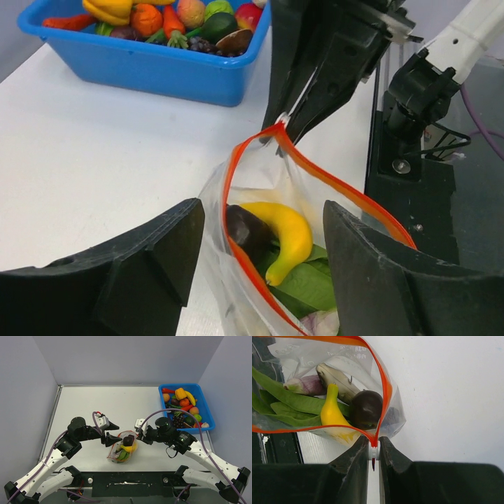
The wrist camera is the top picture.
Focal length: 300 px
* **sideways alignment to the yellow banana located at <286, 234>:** 19 mm right.
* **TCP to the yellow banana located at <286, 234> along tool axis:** 53 mm.
